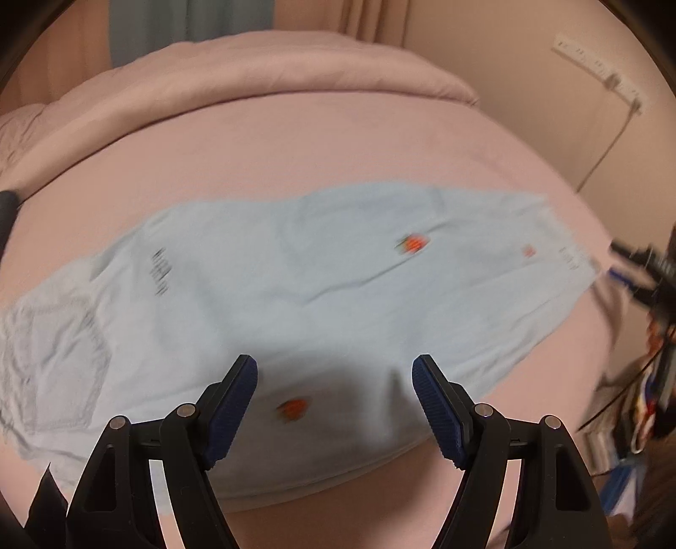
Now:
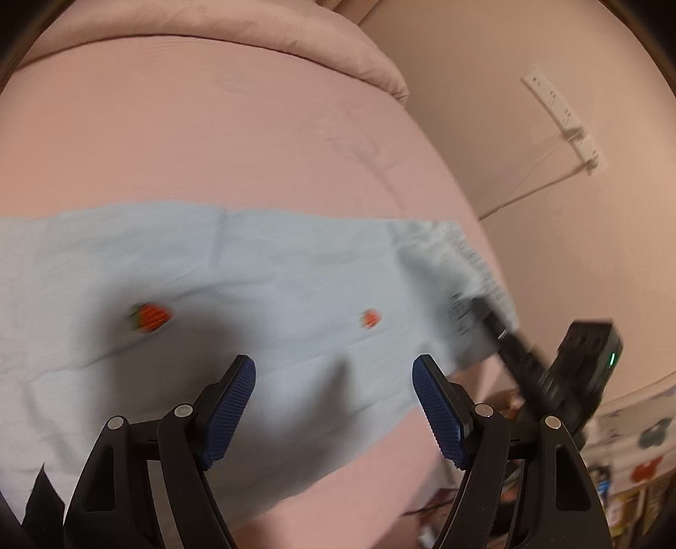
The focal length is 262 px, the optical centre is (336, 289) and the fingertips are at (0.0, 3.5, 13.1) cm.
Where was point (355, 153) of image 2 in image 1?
[471, 155]
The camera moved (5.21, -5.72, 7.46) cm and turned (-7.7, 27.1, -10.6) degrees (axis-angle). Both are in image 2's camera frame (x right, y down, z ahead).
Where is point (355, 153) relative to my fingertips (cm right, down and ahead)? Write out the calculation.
In image 1: (471, 155)
Lens distortion: too large to triangulate
Depth ~ 24.4 cm
Right of the camera ~ 2.1 cm
Down from the camera ~ -14.1 cm
From the fingertips = (right, down, depth) - fingertips = (2.1, -14.1, 24.4) - (0.0, 3.5, 13.1) = (2.1, -17.6, 11.3) cm
Would the fingertips close on that exact spot? no
